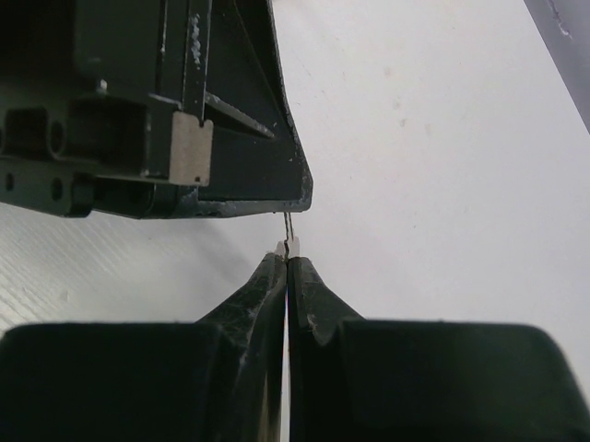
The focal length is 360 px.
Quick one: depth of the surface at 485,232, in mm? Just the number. 367
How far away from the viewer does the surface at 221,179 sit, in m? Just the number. 0.094
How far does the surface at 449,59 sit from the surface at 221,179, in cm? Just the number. 34.9
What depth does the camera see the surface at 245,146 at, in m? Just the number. 0.102
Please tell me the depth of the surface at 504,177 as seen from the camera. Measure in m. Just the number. 0.387
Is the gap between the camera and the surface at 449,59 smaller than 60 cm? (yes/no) Yes
